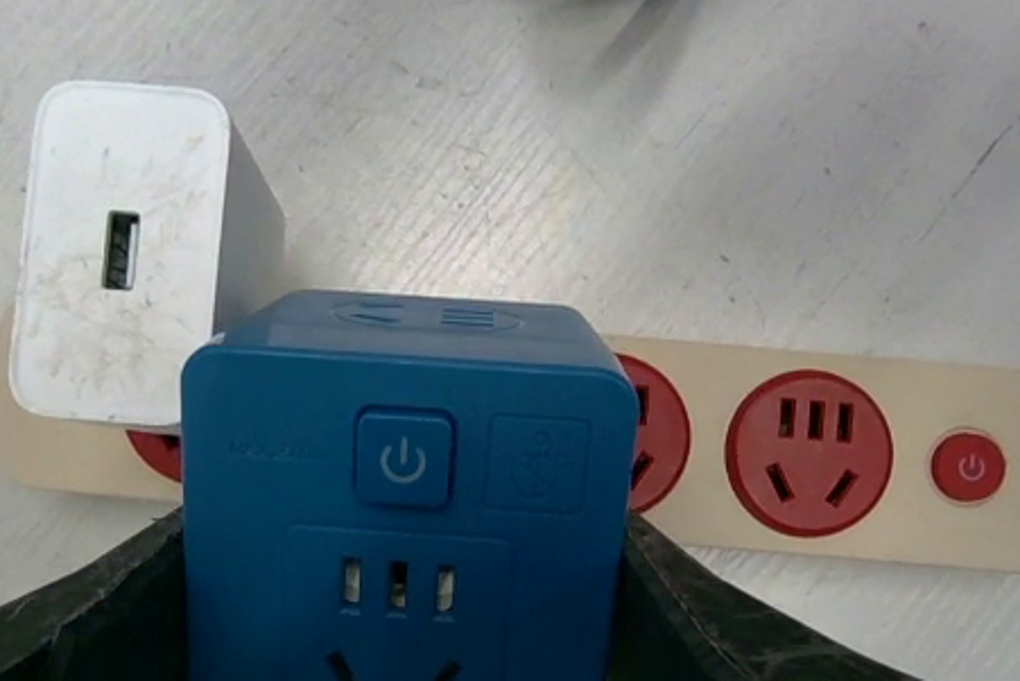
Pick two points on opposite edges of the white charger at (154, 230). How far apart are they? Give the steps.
Physical size ≈ 5.4 cm
Edge pixels: (134, 426), (170, 86)
Size in the image = √((170 − 134)² + (426 − 86)²) = 342 px
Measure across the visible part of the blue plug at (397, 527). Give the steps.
Physical size ≈ 5.7 cm
Edge pixels: (186, 513), (624, 542)
Size in the image = √((624 − 186)² + (542 − 513)²) = 439 px
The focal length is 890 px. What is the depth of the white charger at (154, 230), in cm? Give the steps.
Depth = focal length × physical size ÷ size in the image = 890 × 5.4 ÷ 342 = 14.1 cm
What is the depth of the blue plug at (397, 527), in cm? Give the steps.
Depth = focal length × physical size ÷ size in the image = 890 × 5.7 ÷ 439 = 11.6 cm
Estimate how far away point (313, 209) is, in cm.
22.7
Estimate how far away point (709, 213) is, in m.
0.226
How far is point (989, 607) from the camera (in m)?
0.223
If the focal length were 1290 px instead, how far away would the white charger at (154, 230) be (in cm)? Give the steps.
Depth = focal length × physical size ÷ size in the image = 1290 × 5.4 ÷ 342 = 20.4 cm
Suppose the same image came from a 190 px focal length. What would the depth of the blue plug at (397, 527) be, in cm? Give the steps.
Depth = focal length × physical size ÷ size in the image = 190 × 5.7 ÷ 439 = 2.5 cm
